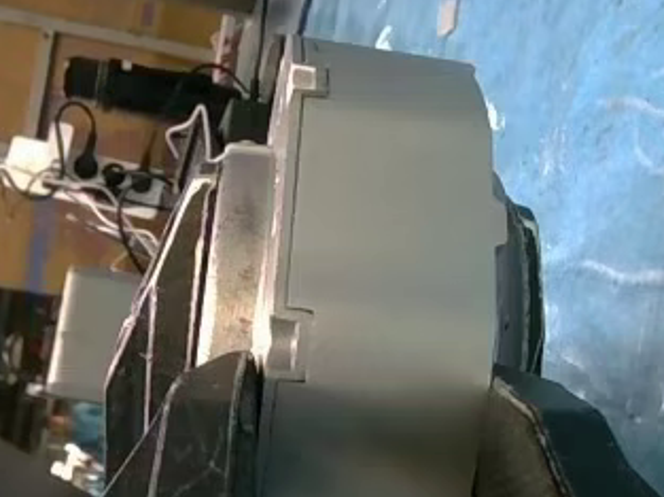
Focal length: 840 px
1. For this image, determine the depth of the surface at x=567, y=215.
About 25.5 cm
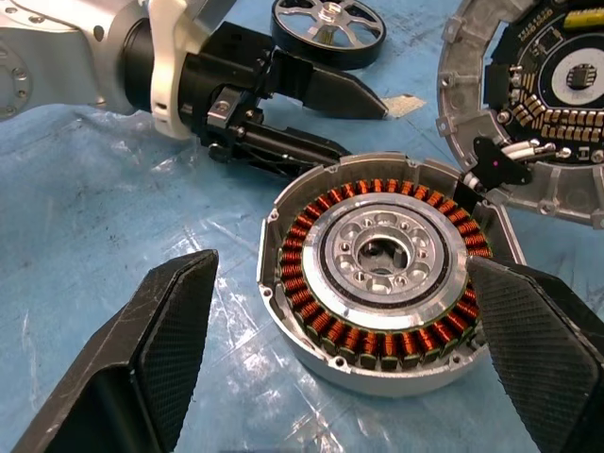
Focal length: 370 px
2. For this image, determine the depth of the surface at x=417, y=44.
About 27.7 cm
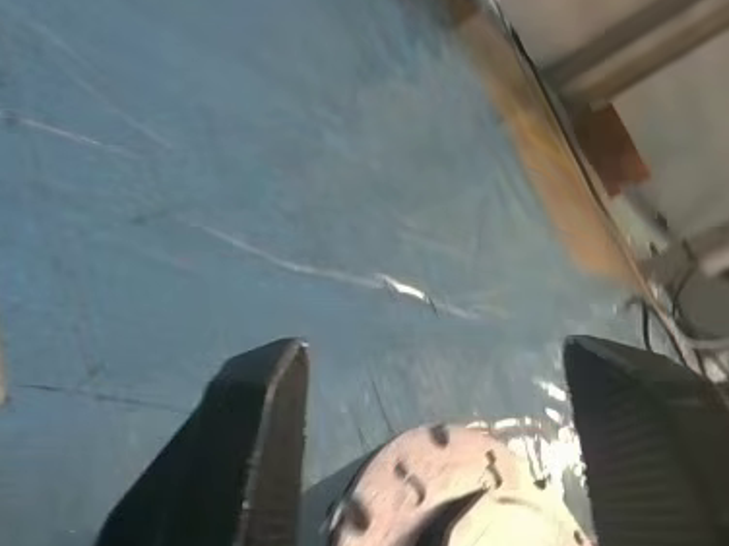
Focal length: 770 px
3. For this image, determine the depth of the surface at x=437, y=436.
About 16.9 cm
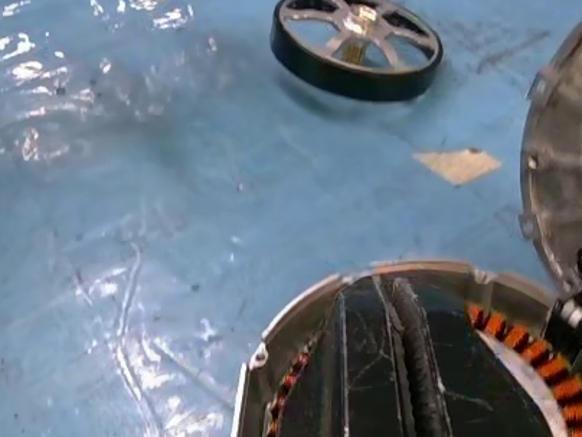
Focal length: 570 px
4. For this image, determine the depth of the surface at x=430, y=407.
About 6.3 cm
